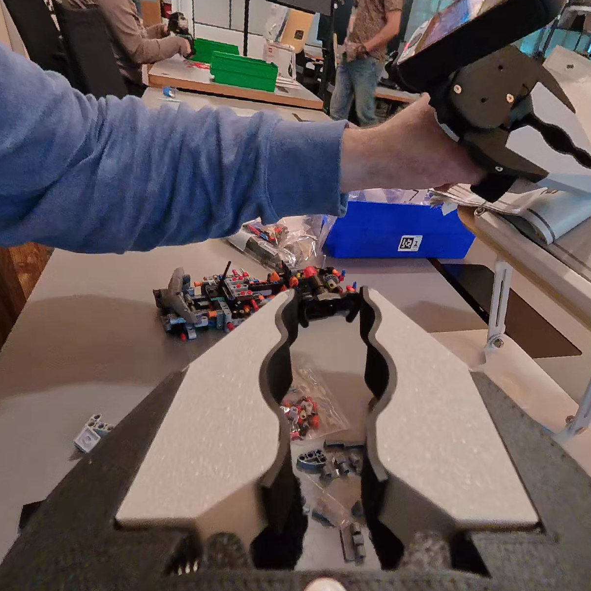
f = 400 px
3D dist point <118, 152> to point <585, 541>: 39.1 cm.
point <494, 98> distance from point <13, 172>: 36.2 cm.
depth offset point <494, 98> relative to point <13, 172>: -4.4 cm.
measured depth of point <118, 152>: 35.9 cm.
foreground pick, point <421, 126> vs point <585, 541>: Point <585, 541>.
